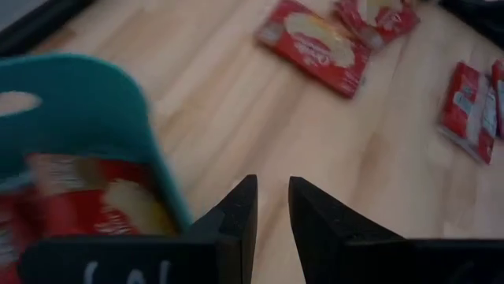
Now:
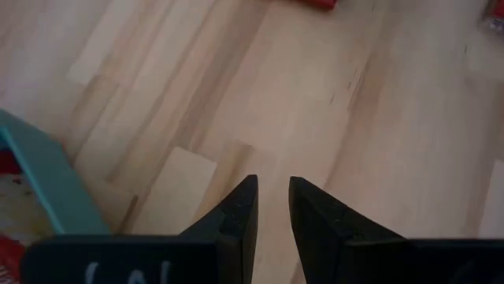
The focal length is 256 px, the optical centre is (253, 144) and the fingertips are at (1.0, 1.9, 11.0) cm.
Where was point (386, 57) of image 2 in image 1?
[382, 137]
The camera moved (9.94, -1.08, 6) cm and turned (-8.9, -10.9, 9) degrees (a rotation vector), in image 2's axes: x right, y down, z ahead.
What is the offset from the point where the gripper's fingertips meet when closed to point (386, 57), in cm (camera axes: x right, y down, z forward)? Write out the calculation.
Match in image 1: (382, 137)
Lens distortion: small
Without the rotation = (382, 137) rotated by (8.9, 10.9, -9) degrees = (448, 66)
Shift in x = 448 − 386 = 62 px
Pixels from centre = 448 − 253 = 195 px
Depth = (focal length × move right − pixels from centre × move ahead) / shift = (256 × 9.94 − 195 × 6) / 62 = (2544.64 − 1170) / 62 = 1374.64 / 62 = 22.2 cm
Right of the camera = (x − centre x) × depth / focal length = (386 − 253) × 22.2 / 256 = 11.5 cm
Down from the camera = (y − centre y) × depth / focal length = (57 − 144) × 22.2 / 256 = -7.5 cm
Offset = (right, down, depth) − fingertips = (11.5, -7.5, 22.2) − (1.0, 1.9, 11.0) = (10.5, -9.4, 11.2) cm
If I closed now, would that point be between the fingertips? no
